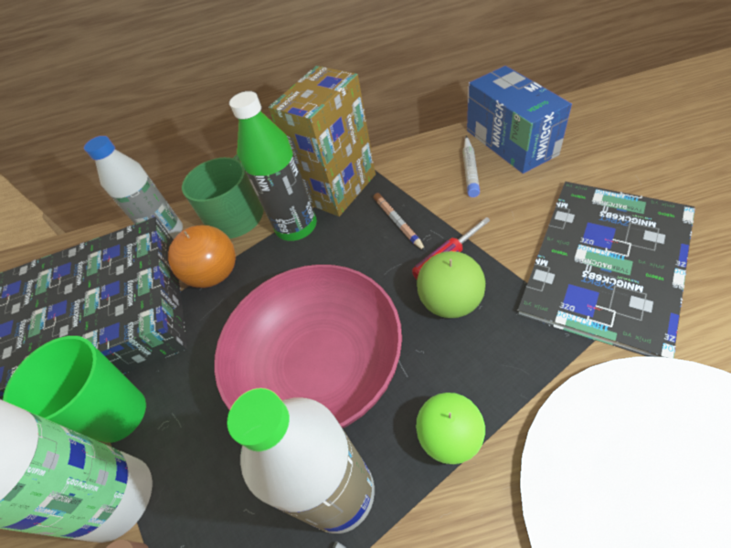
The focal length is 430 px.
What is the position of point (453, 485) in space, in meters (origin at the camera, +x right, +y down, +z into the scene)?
(0.079, 0.190, 0.385)

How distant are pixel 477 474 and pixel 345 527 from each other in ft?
0.41

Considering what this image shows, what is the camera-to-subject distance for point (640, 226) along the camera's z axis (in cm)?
50.7

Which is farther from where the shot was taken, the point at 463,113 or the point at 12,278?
the point at 463,113

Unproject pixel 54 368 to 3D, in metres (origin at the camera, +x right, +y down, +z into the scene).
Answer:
(-0.315, 0.096, 0.434)

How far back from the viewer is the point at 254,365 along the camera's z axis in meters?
0.47

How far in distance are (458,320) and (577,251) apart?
0.16 m

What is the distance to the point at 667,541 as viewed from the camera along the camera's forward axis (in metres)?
0.34

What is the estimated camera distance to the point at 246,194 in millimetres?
588

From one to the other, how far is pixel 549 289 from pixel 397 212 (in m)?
0.23

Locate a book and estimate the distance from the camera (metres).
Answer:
(612, 269), 0.478 metres

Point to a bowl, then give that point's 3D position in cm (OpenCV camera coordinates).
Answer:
(312, 341), at (-6.0, 7.7, 49.1)

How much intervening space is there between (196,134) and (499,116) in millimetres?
560

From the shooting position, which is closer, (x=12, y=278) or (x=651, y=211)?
(x=651, y=211)

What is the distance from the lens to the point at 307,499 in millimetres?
258

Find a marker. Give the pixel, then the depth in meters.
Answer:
(471, 170), 0.601 meters

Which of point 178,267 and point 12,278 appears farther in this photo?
point 12,278

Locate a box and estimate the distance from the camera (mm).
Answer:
(327, 136), 520 mm

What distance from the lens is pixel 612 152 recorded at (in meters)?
0.60

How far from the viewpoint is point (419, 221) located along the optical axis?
1.903 ft

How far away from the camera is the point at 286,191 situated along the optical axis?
1.735ft
